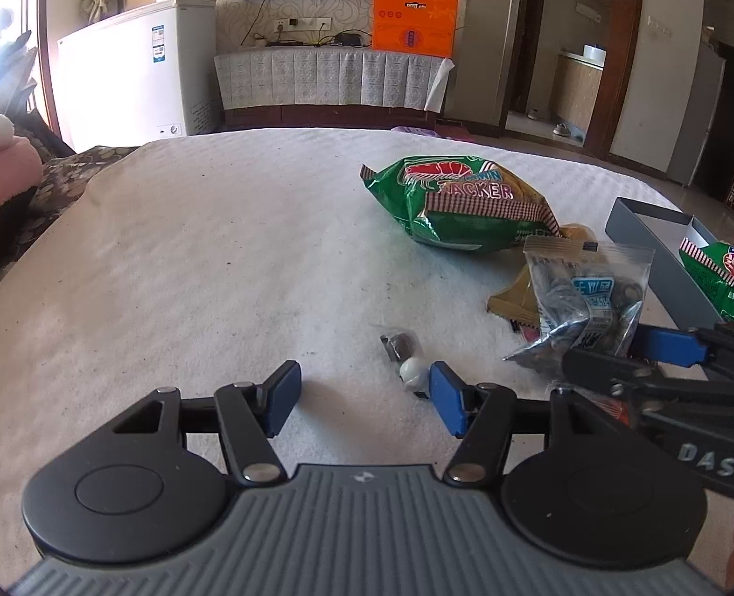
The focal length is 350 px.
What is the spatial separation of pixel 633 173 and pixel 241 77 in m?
2.974

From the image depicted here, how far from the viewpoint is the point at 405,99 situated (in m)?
1.608

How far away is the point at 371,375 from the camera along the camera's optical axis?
176 mm

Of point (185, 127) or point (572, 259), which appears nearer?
point (572, 259)

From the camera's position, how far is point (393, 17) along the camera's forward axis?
4.260 ft

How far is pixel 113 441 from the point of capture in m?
0.066

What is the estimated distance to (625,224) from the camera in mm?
273

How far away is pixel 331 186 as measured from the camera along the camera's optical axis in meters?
0.323

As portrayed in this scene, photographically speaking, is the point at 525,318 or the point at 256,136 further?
the point at 256,136

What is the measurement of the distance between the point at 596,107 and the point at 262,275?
305.4cm

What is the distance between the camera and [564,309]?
15.3 centimetres

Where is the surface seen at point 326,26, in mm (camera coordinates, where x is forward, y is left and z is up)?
(1650, 249, 1672)

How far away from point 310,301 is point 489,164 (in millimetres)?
156

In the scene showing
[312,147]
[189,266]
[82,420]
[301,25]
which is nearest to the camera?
[82,420]

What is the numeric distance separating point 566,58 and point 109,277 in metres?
3.948

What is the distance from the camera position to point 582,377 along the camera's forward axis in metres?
0.146

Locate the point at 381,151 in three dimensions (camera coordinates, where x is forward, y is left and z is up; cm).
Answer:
(39.9, -1.8, 17.9)

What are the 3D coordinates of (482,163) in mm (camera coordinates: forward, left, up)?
(227, -84, 96)

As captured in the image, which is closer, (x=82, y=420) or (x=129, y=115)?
(x=82, y=420)

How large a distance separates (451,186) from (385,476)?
186 mm

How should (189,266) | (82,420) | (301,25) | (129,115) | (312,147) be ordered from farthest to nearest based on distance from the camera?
(301,25)
(129,115)
(312,147)
(189,266)
(82,420)

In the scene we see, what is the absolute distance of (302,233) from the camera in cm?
26.4

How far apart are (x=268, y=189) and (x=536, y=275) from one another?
254 mm
